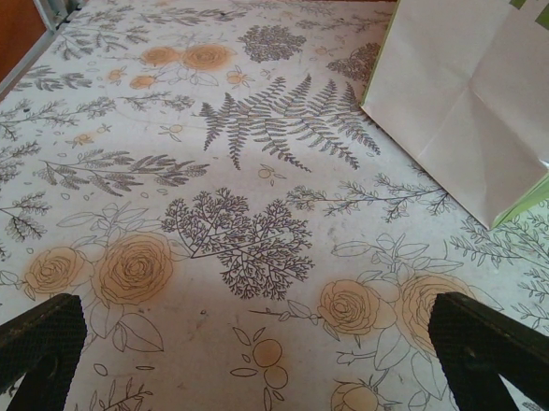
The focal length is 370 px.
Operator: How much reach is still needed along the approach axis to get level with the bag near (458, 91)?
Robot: 11.1 centimeters
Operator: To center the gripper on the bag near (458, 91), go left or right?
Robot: Right
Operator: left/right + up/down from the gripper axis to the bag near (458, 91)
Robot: 10.0 centimeters to the right, 3.5 centimeters up
